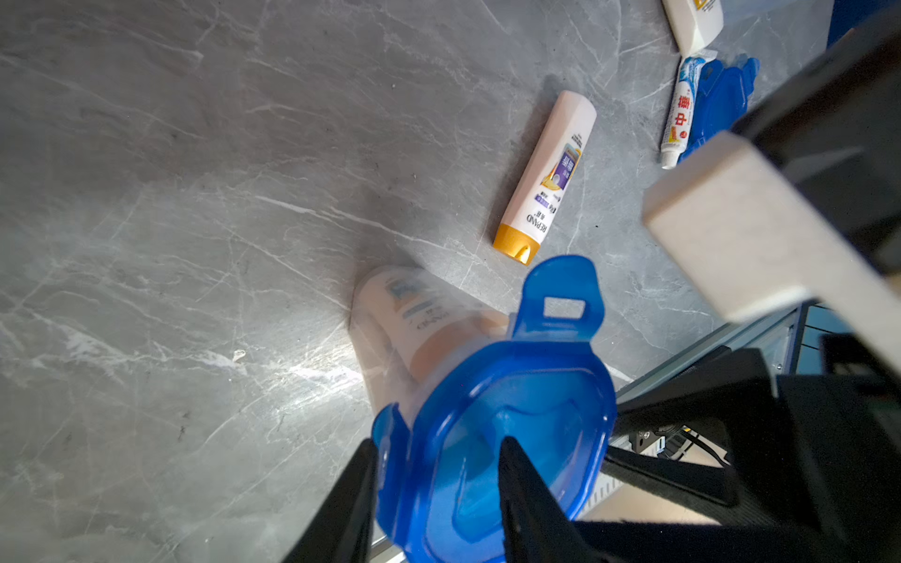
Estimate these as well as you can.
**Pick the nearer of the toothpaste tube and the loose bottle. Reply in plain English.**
Comparing the toothpaste tube with the loose bottle, the nearer to the camera is the loose bottle.

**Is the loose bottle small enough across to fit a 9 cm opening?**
Yep.

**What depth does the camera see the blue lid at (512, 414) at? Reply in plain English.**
In this image, the depth of the blue lid at (512, 414) is roughly 9.8 cm.

